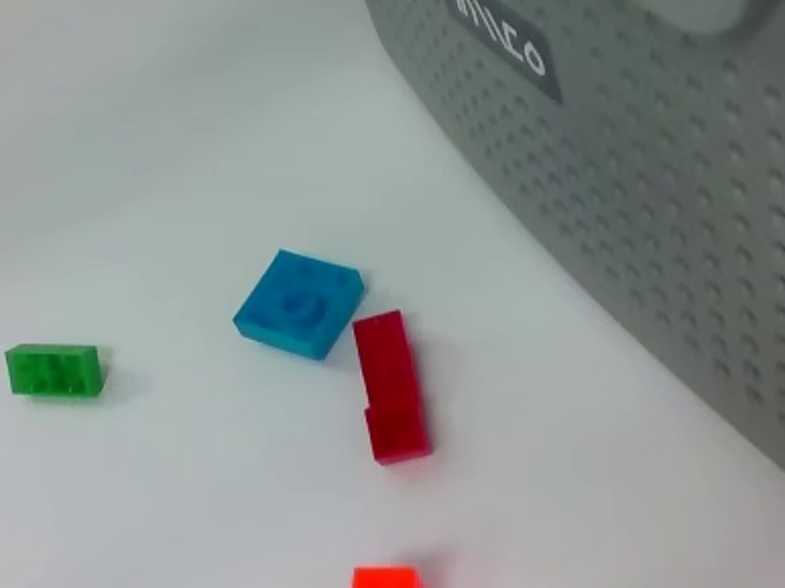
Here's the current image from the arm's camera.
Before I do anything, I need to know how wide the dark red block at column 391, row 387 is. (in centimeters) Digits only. 1.6
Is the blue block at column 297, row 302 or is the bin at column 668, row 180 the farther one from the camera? blue block
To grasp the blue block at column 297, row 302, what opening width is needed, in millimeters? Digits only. 34
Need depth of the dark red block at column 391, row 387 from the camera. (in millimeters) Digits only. 367
